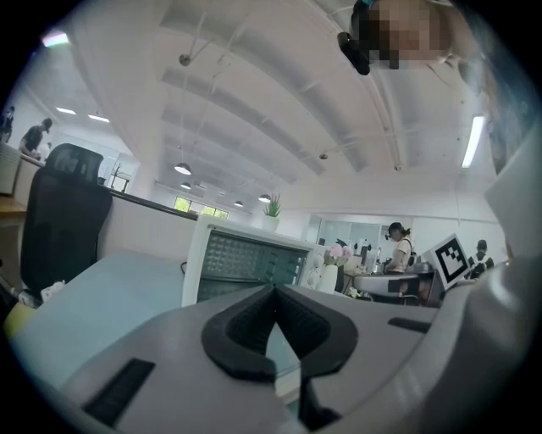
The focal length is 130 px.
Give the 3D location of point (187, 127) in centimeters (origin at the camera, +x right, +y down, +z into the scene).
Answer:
(-237.2, -260.1, 273.8)

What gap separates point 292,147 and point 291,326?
12.684 ft

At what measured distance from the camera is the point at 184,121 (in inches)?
100.11

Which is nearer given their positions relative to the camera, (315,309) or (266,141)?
(315,309)

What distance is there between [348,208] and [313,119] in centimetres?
249.1

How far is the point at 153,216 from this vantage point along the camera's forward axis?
19.40 inches

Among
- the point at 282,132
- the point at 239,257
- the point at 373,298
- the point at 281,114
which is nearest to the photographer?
the point at 373,298

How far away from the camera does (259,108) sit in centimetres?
226.2

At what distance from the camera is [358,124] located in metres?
1.981

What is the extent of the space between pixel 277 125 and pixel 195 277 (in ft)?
11.328

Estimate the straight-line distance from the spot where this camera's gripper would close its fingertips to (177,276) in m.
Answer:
0.547

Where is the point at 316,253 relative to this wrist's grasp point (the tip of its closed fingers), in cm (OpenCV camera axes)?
(14.2, 5.8, 30.9)

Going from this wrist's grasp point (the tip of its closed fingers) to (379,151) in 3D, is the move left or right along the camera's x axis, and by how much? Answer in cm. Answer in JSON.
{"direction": "right", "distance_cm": 257.0}

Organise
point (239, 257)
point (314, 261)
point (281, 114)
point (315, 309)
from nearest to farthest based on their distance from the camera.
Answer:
point (315, 309)
point (314, 261)
point (239, 257)
point (281, 114)

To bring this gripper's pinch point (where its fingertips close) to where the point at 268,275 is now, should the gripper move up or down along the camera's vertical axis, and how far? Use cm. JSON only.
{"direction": "down", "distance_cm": 19.5}

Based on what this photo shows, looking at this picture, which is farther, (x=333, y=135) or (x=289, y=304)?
(x=333, y=135)

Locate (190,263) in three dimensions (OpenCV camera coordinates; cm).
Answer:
(-16.0, 8.5, 22.2)

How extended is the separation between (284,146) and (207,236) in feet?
11.849

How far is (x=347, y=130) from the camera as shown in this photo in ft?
7.382

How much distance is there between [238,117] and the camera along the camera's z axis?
8.321 feet

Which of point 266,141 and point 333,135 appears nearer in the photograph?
point 333,135

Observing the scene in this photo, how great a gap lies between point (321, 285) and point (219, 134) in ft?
13.447

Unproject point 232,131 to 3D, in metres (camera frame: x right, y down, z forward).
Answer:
(-1.080, -2.398, 2.986)

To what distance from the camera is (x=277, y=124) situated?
261.5cm

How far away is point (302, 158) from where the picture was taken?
344.1cm

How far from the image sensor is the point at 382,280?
0.486 ft

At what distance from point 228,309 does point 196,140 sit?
457.2cm
